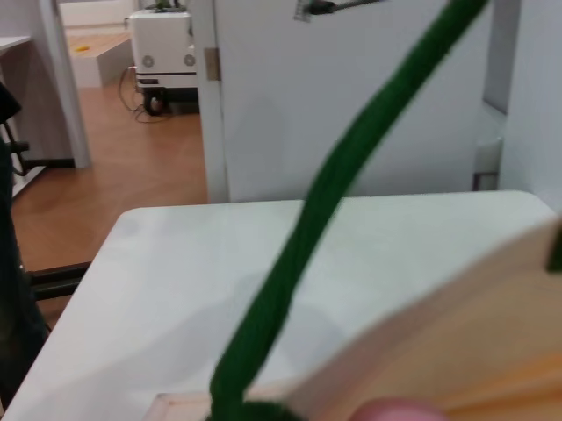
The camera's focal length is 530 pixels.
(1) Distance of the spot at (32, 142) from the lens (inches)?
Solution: 115.2 inches
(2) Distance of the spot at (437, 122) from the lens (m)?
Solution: 0.893 metres
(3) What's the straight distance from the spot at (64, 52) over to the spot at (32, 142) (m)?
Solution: 0.526 metres
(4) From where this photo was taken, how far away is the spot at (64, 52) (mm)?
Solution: 2787 millimetres
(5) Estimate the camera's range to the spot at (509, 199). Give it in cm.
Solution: 85.6 centimetres
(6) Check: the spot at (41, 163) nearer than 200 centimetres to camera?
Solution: no
